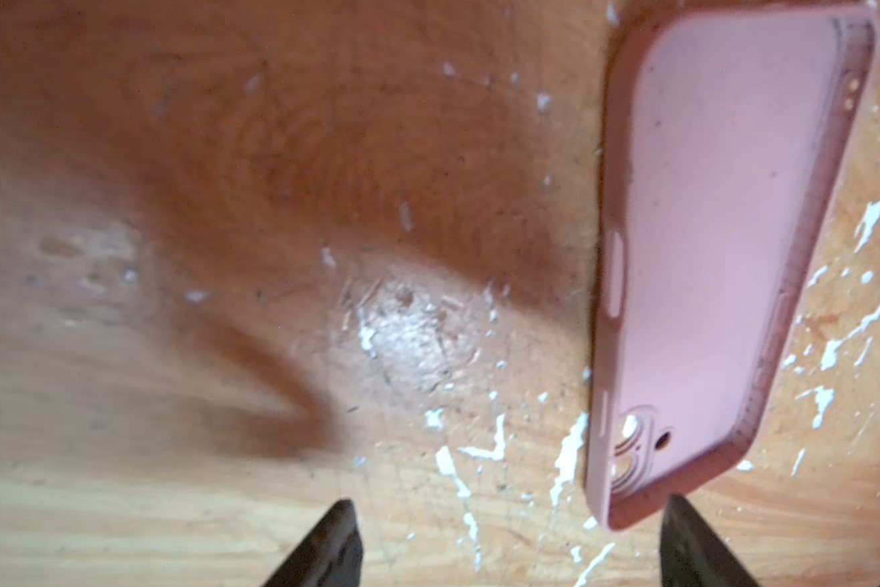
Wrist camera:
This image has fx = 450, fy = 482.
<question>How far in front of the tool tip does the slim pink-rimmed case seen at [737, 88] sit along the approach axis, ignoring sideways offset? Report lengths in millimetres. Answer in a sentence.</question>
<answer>Along the gripper's pointing direction, the slim pink-rimmed case seen at [737, 88] lies ahead of the fingertips by 53 mm.</answer>
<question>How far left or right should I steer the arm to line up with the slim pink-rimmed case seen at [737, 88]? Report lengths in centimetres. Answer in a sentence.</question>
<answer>The sideways correction needed to align the end effector with the slim pink-rimmed case seen at [737, 88] is 5.8 cm right.</answer>
